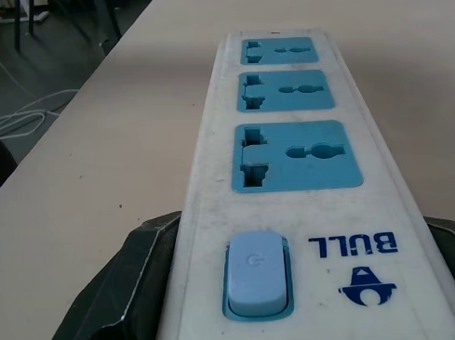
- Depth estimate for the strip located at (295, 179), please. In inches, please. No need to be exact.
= 3
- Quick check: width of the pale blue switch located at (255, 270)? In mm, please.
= 10
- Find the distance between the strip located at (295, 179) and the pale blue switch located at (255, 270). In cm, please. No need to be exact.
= 3
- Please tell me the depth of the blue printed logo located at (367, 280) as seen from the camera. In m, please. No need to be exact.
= 0.07
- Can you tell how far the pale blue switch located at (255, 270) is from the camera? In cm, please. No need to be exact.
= 7
